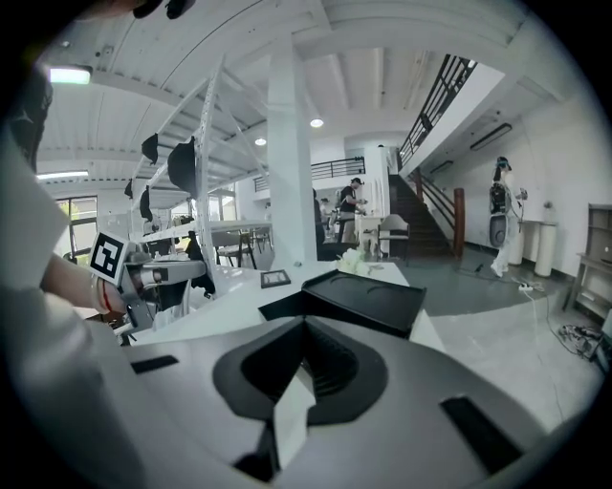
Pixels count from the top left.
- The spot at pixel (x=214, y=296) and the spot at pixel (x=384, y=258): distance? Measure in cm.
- 268.1 centimeters.
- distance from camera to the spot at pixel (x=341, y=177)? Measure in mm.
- 5260 millimeters.
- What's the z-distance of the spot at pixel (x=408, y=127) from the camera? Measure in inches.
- 140.3 inches.
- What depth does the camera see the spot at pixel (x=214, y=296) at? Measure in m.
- 0.532 meters.
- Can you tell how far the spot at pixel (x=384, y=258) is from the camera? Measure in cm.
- 249.4 centimeters.
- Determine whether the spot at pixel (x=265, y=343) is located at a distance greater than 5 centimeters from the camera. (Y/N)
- Y.
